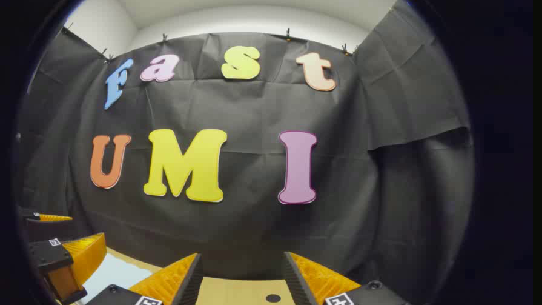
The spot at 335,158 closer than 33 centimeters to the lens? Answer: Nope
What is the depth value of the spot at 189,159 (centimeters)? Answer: Approx. 69.4 centimeters
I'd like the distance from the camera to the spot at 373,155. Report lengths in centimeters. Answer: Approx. 81.8 centimeters
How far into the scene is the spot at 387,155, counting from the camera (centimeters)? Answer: Approx. 77.6 centimeters
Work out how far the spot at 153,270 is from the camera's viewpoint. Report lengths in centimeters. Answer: Approx. 51.0 centimeters
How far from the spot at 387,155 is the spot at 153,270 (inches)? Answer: Approx. 45.5 inches
